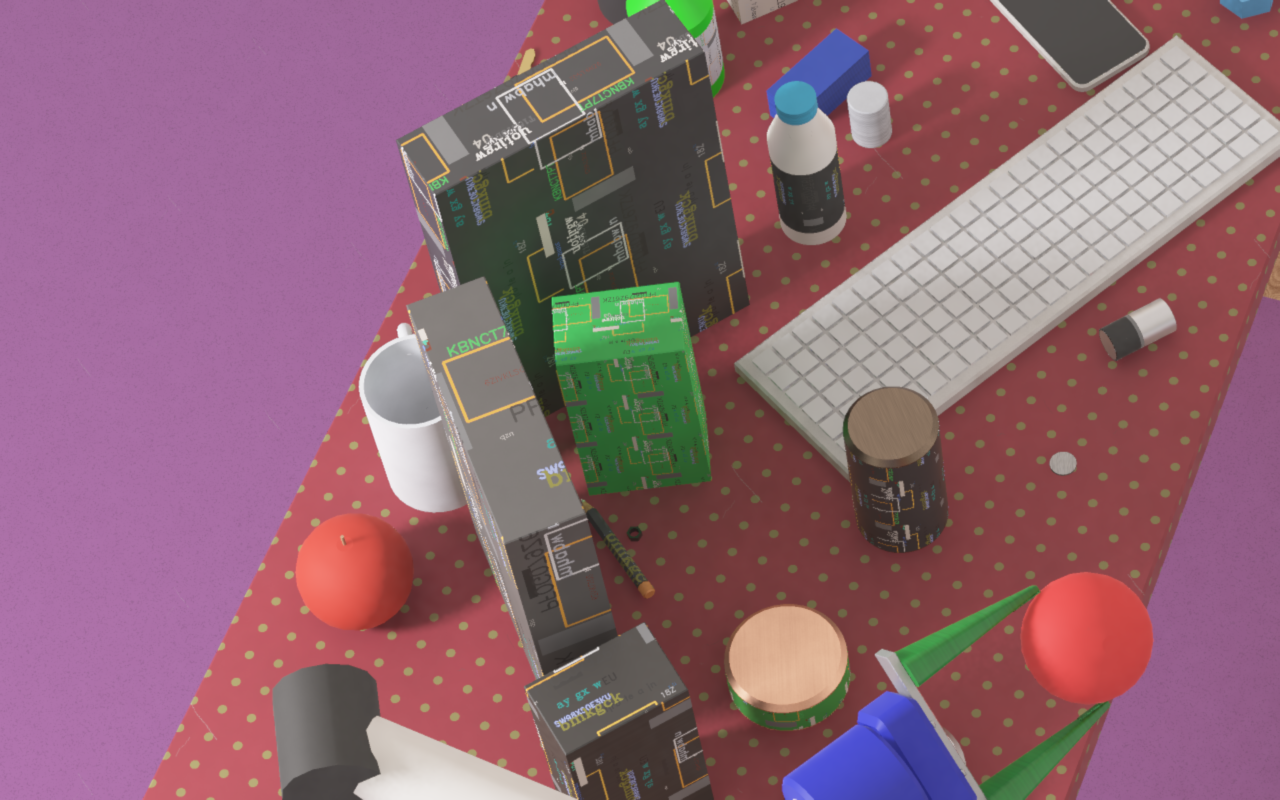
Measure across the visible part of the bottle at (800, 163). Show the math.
Actual size ≈ 4.9 cm
Edge pixels: (772, 168), (838, 157)
Apparent size = sqrt((838 - 772)^2 + (168 - 157)^2) = 67 px
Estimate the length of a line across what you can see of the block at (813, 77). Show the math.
Actual size ≈ 4.5 cm
Edge pixels: (799, 61), (838, 105)
Apparent size = sqrt((838 - 799)^2 + (105 - 61)^2) = 59 px
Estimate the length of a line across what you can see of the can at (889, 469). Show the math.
Actual size ≈ 6.5 cm
Edge pixels: (849, 475), (943, 463)
Apparent size = sqrt((943 - 849)^2 + (475 - 463)^2) = 95 px
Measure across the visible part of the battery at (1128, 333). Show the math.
Actual size ≈ 5.5 cm
Edge pixels: (1104, 346), (1171, 312)
Apparent size = sqrt((1171 - 1104)^2 + (346 - 312)^2) = 75 px
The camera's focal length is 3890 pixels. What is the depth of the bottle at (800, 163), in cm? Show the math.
Distance from the camera = focal length * actual size / apparent size = 3890 * 4.9 / 67 = 284.5 cm
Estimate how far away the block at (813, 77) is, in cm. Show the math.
Distance from the camera = focal length * actual size / apparent size = 3890 * 4.5 / 59 = 296.7 cm
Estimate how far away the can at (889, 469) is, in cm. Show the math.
Distance from the camera = focal length * actual size / apparent size = 3890 * 6.5 / 95 = 266.2 cm
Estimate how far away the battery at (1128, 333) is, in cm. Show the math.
Distance from the camera = focal length * actual size / apparent size = 3890 * 5.5 / 75 = 285.3 cm
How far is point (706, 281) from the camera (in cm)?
281.6
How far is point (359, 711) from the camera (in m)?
2.21
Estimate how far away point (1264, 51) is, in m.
2.94
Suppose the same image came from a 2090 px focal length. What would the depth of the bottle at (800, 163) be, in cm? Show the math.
Distance from the camera = focal length * actual size / apparent size = 2090 * 4.9 / 67 = 152.9 cm
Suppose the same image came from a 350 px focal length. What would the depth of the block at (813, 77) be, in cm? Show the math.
Distance from the camera = focal length * actual size / apparent size = 350 * 4.5 / 59 = 26.7 cm
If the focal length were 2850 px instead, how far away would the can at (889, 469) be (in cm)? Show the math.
Distance from the camera = focal length * actual size / apparent size = 2850 * 6.5 / 95 = 195.0 cm
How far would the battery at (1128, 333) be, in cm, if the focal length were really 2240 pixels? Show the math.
Distance from the camera = focal length * actual size / apparent size = 2240 * 5.5 / 75 = 164.3 cm
